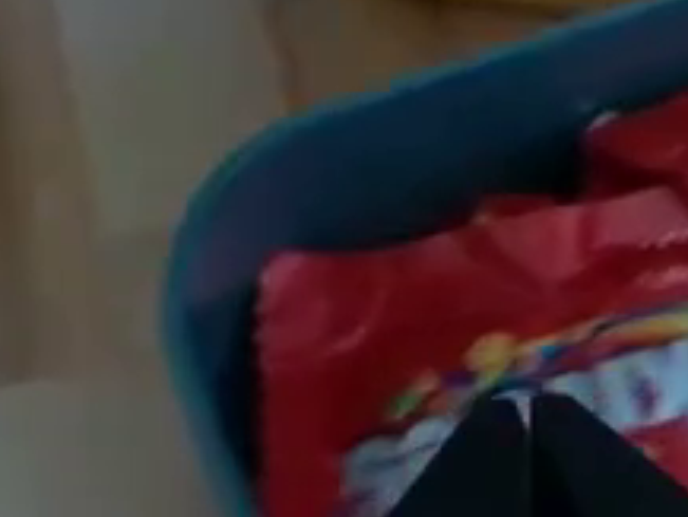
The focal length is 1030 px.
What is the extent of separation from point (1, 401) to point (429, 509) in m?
0.117

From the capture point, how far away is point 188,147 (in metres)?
0.203

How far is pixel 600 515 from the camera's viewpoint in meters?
0.076

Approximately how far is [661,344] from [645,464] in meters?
0.048

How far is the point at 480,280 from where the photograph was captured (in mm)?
141

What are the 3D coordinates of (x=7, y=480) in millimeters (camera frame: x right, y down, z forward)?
(-54, 36, 169)

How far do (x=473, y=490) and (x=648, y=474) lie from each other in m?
0.015

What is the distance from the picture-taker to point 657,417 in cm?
12.4

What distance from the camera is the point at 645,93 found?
16.0 cm

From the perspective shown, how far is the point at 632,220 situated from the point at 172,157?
96mm

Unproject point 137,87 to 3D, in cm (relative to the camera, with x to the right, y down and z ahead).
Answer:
(-4.1, -3.4, 20.9)

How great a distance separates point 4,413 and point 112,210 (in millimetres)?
42

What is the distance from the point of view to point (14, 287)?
0.186 metres

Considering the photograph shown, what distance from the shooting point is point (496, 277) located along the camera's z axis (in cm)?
14.0

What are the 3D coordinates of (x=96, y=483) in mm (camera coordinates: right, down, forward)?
(-40, 37, 170)

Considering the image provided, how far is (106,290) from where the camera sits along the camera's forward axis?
0.613 ft

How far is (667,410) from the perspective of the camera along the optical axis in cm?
12.5
